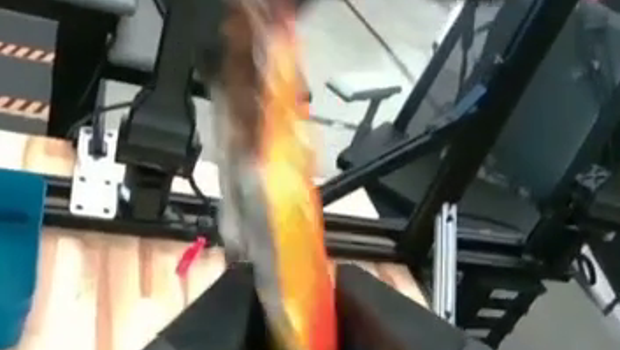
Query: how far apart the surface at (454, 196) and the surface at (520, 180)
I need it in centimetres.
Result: 104.8 centimetres
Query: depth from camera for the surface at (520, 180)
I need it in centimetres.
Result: 170.3 centimetres
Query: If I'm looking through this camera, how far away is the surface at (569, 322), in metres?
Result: 2.334 metres
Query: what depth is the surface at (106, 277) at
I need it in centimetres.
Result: 57.8 centimetres
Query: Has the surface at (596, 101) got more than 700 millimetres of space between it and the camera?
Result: yes
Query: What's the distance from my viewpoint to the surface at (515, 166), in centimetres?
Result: 171.2 centimetres
